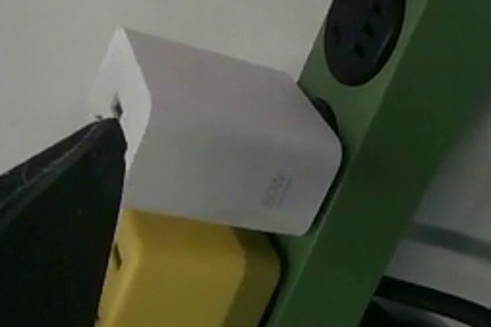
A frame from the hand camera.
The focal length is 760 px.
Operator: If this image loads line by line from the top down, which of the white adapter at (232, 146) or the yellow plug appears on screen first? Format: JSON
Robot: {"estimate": "the white adapter"}
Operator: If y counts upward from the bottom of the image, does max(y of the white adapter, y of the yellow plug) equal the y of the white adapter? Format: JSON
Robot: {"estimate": "yes"}
